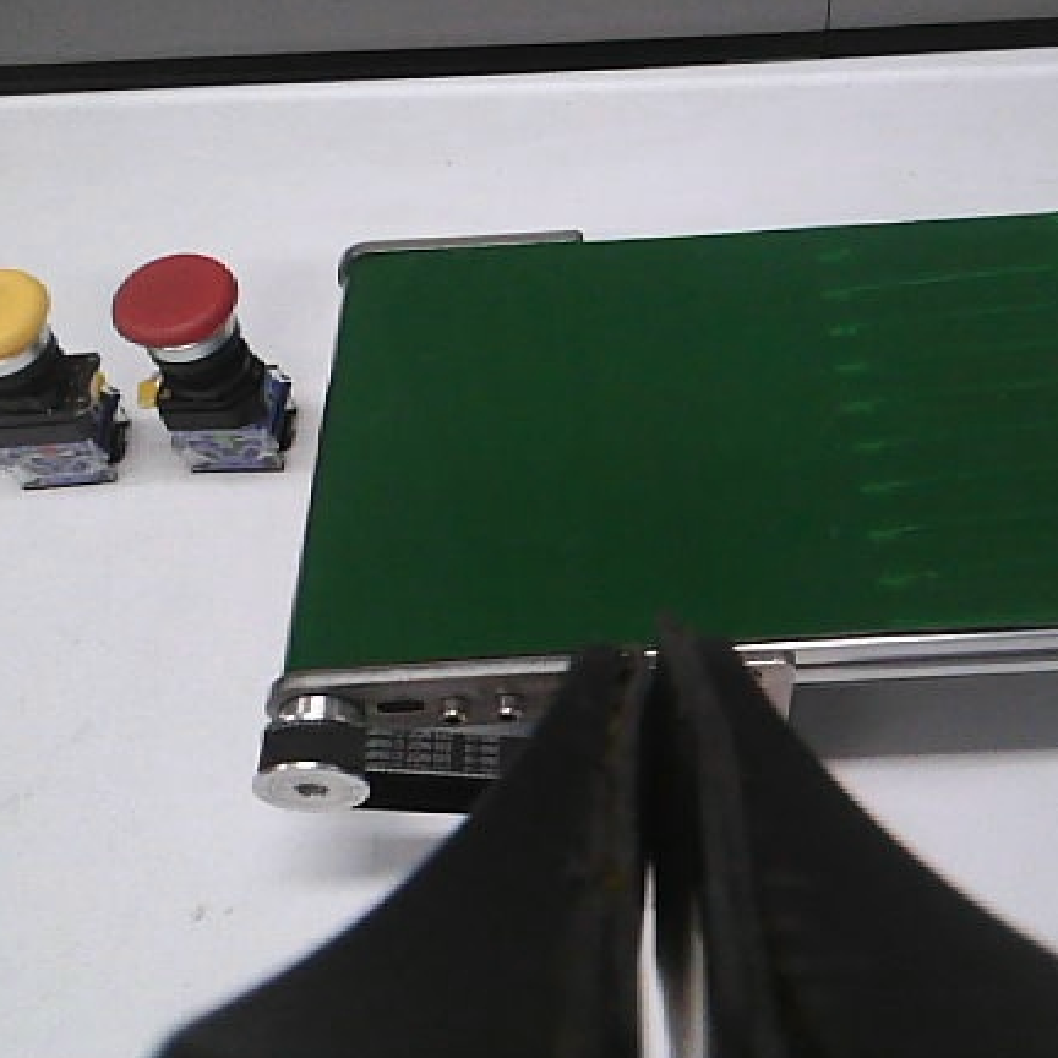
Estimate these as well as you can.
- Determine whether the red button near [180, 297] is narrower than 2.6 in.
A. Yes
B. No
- A. Yes
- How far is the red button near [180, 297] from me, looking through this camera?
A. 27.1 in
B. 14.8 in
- B. 14.8 in
